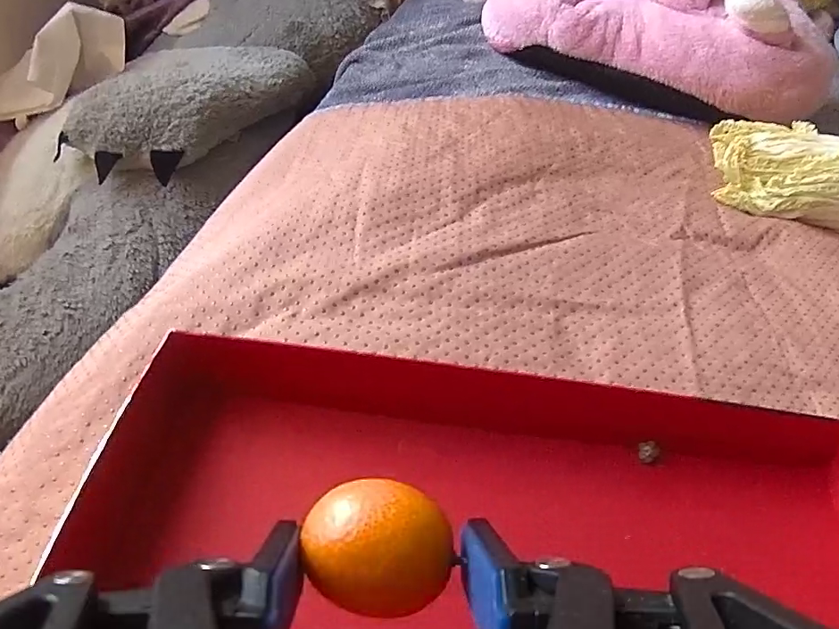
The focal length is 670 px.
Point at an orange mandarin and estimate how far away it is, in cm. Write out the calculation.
Location: (377, 559)
Edges: (377, 477), (377, 618)
Span in the image = 618 − 477 = 141 px
Physical span ≈ 3.0 cm
Distance from the camera = focal length × physical span ÷ span in the image = 670 × 3.0 ÷ 141 = 14.3 cm
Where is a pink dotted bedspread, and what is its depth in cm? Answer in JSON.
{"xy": [547, 236], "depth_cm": 39.4}
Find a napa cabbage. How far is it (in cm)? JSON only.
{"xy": [833, 192], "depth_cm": 40.5}
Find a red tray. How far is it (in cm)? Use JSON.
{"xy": [547, 397], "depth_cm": 27.9}
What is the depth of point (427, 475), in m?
0.28
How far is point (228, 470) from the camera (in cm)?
27.3
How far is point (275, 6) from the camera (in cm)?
105.8
